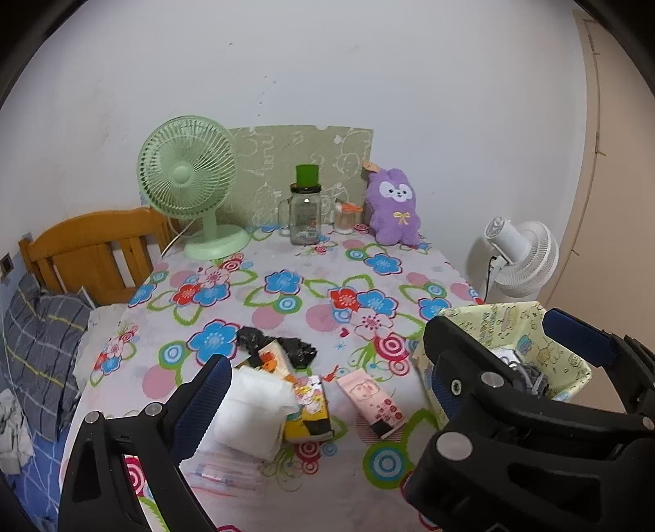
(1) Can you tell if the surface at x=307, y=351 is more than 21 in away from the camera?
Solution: nope
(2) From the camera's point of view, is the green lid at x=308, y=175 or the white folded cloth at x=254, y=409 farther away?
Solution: The green lid is the farther one.
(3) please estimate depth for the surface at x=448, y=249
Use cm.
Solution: It's 82.8 cm away.
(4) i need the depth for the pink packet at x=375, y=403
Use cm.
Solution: The camera is 26.0 cm from the pink packet at x=375, y=403.
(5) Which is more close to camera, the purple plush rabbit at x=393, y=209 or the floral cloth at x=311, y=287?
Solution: The floral cloth is nearer.
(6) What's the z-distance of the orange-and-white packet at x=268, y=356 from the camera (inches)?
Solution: 10.6 in.
